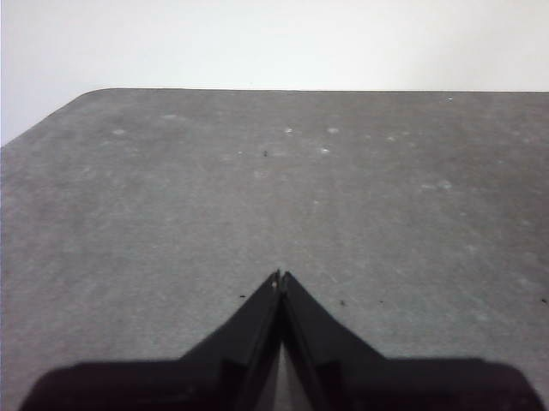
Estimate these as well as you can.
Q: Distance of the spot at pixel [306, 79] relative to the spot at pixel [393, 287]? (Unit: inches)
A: approximately 19.9 inches
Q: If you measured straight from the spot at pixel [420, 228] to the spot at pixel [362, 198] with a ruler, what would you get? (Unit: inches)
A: approximately 2.7 inches
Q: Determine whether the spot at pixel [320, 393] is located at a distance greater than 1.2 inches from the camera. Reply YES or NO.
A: YES
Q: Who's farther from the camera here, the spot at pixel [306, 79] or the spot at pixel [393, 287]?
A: the spot at pixel [306, 79]
